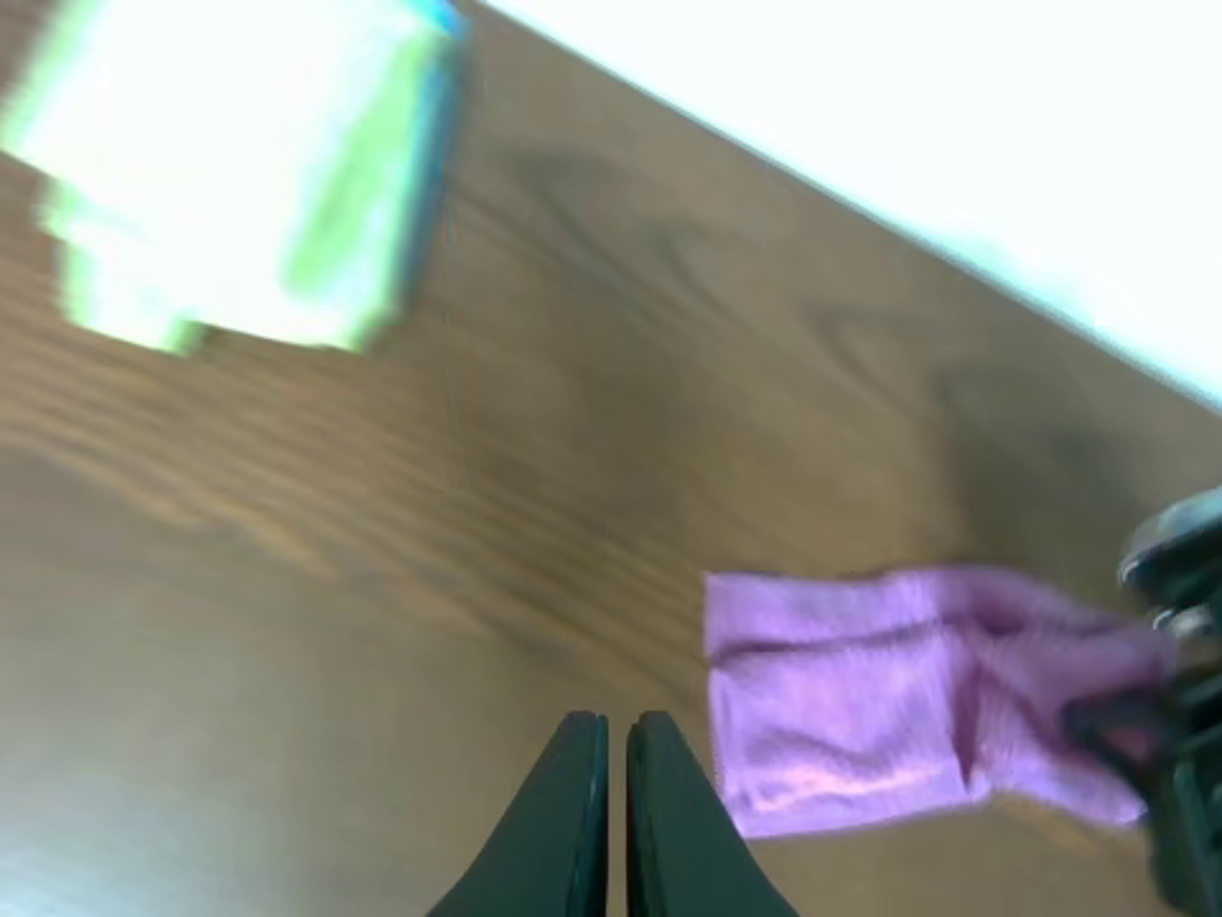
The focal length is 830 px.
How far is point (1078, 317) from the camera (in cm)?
60.7
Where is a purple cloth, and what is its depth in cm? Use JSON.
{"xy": [892, 683], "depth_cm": 44.7}
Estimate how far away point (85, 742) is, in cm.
31.3
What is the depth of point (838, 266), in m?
0.533
